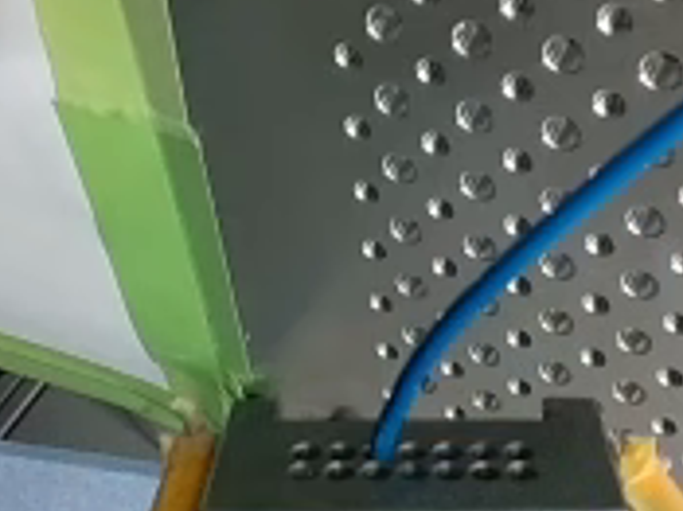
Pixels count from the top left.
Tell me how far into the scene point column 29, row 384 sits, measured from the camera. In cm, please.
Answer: Maybe 101.8 centimeters.
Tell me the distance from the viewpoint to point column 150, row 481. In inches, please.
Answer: The depth is 16.7 inches.
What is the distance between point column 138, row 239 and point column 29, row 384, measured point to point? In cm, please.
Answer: Roughly 70.3 centimeters.
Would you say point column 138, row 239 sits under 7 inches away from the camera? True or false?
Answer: false
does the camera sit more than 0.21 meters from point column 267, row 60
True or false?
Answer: true
